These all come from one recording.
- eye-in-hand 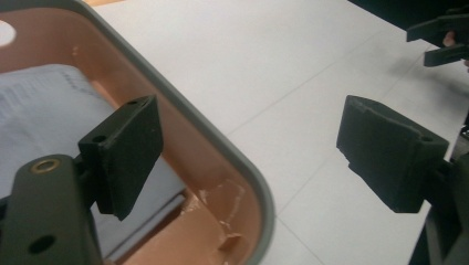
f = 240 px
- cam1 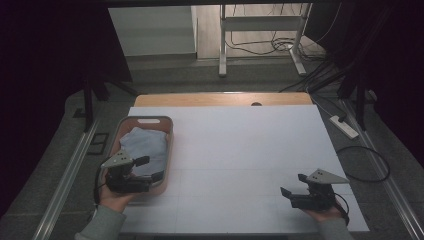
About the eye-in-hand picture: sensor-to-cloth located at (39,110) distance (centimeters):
17.1
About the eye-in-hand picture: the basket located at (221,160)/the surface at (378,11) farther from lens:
surface at (378,11)
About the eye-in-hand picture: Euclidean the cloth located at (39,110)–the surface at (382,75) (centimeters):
45.3
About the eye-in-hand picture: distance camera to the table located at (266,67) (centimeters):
34.9
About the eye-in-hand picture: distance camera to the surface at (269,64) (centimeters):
35.4
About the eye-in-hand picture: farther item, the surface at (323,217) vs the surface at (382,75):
surface at (382,75)
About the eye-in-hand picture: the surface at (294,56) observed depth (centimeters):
37.9
